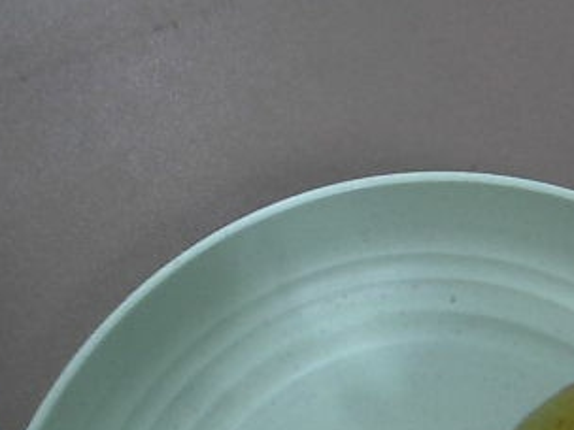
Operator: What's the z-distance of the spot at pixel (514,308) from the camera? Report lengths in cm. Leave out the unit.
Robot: 23
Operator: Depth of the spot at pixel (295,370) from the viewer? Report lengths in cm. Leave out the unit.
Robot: 22
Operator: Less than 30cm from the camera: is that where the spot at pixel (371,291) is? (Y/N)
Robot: Y
